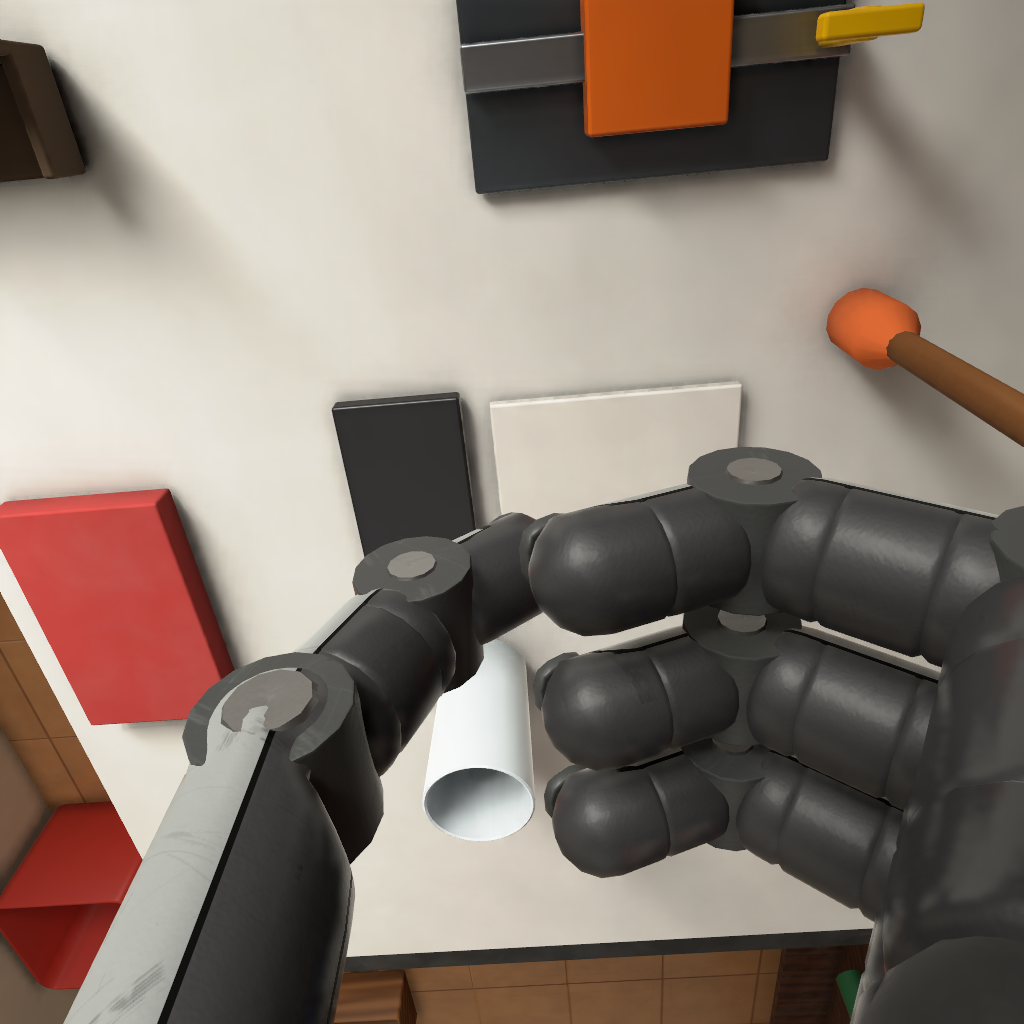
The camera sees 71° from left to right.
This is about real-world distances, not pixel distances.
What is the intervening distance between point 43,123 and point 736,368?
376 mm

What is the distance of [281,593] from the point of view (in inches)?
19.84

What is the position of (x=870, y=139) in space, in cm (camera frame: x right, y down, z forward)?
(18.3, -19.0, 36.7)

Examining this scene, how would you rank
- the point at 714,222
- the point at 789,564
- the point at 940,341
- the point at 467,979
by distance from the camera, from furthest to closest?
the point at 467,979 → the point at 940,341 → the point at 714,222 → the point at 789,564

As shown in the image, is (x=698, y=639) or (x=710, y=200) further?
(x=710, y=200)

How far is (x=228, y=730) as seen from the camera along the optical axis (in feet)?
0.282

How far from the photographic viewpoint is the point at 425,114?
1.184ft

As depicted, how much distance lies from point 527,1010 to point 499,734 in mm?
2440

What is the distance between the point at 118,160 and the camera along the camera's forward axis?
37.0 cm

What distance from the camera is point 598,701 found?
0.302 feet

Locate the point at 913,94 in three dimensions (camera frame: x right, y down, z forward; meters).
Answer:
(0.199, -0.207, 0.357)

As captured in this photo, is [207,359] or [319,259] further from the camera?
[207,359]

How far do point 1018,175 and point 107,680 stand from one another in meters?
0.641

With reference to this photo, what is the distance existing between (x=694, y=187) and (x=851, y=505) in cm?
34.7

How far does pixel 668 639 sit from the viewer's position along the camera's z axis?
0.325 feet

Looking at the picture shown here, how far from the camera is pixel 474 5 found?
33.2 centimetres

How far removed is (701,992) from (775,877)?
208.1 cm

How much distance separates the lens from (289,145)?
1.205 feet

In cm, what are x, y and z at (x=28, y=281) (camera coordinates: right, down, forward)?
(-26.8, -12.8, 40.0)

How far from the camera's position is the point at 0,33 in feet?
1.127

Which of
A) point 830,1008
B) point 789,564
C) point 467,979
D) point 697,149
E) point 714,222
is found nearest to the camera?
point 789,564

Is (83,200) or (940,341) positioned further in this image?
(940,341)

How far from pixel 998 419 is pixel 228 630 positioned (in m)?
0.477
